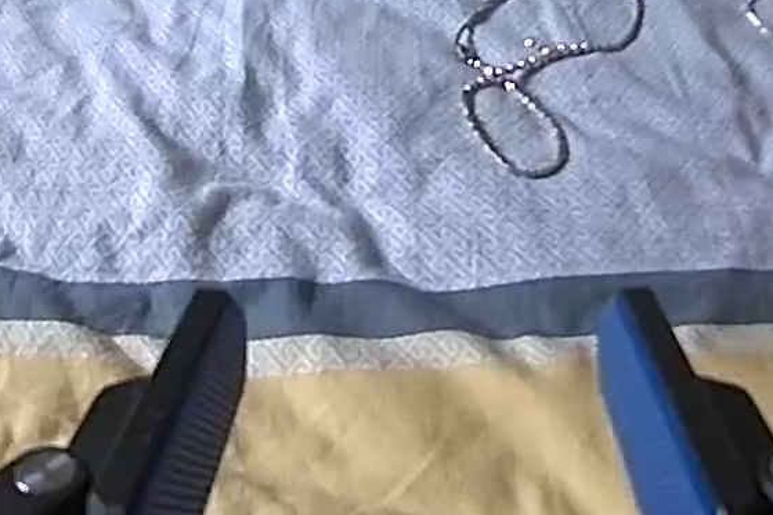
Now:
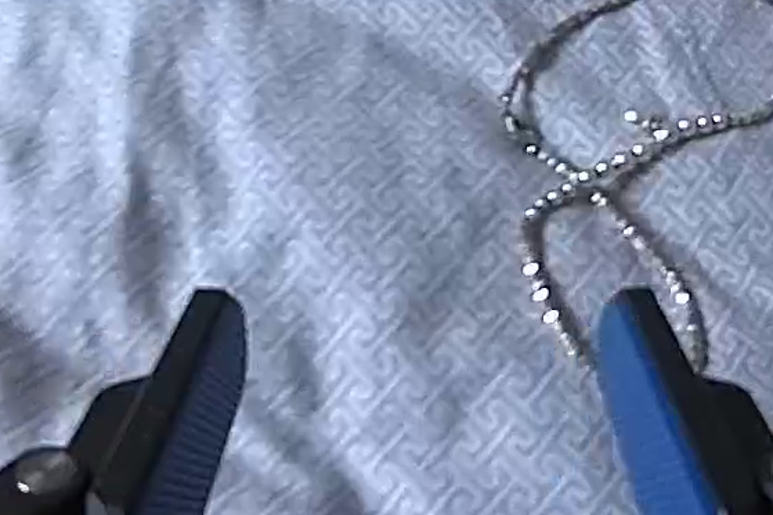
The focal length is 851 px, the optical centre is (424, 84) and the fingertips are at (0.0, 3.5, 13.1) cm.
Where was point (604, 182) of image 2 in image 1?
[512, 76]
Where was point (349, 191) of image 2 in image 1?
[366, 76]
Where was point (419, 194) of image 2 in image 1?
[404, 77]
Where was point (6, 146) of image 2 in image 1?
[169, 63]
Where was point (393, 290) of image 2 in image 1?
[388, 119]
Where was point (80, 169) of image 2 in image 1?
[216, 71]
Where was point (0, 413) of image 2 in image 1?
[168, 183]
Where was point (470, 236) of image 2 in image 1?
[432, 97]
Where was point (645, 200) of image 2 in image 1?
[537, 87]
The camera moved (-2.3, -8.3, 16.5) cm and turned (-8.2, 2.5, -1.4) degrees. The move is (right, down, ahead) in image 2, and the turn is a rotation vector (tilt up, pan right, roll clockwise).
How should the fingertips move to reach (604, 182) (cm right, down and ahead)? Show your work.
Match in image 1: (512, 76)
Lens distortion: small
Corrected for the turn = (512, 76) rotated by (8.2, -2.5, 1.4) degrees = (477, -45)
Parallax in y = -45 - 182 = -227 px
Pixels from centre = -45 - 84 = -129 px
Depth = (focal length · move down - pixels from centre · move ahead) / parallax = (851 · (-8.3) - (-129) · 16.5) / (-227) = (-7063.3 - (-2128.5)) / (-227) = -4934.8 / (-227) = 21.7 cm
Right of the camera = (x - centre x) · depth / focal length = (604 - 424) · 21.7 / 851 = 4.6 cm
Down from the camera = (y - centre y) · depth / focal length = (182 - 84) · 21.7 / 851 = 2.5 cm
Offset = (right, down, depth) - fingertips = (4.6, 2.5, 21.7) - (0.0, 3.5, 13.1) = (4.6, -1.0, 8.6) cm
Would closing now pinch that exact spot? no
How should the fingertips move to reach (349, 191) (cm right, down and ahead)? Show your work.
Match in image 1: (366, 76)
Lens distortion: small
Corrected for the turn = (366, 76) rotated by (8.2, -2.5, 1.4) degrees = (329, -49)
Parallax in y = -49 - 191 = -240 px
Pixels from centre = -49 - 84 = -133 px
Depth = (focal length · move down - pixels from centre · move ahead) / parallax = (851 · (-8.3) - (-133) · 16.5) / (-240) = (-7063.3 - (-2194.5)) / (-240) = -4868.8 / (-240) = 20.3 cm
Right of the camera = (x - centre x) · depth / focal length = (349 - 424) · 20.3 / 851 = -1.8 cm
Down from the camera = (y - centre y) · depth / focal length = (191 - 84) · 20.3 / 851 = 2.6 cm
Offset = (right, down, depth) - fingertips = (-1.8, 2.6, 20.3) - (0.0, 3.5, 13.1) = (-1.8, -0.9, 7.2) cm
Would closing now pinch that exact spot? no
